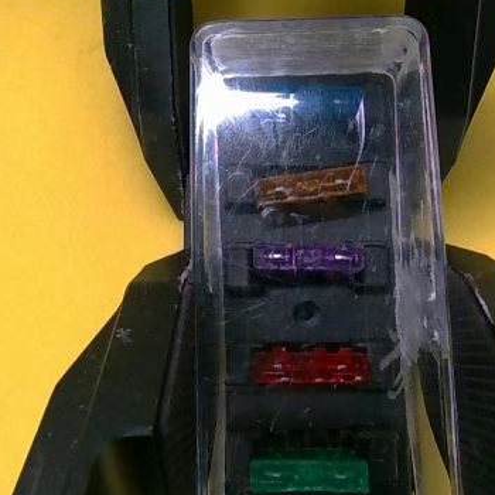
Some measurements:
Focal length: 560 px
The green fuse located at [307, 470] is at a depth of 8 cm.
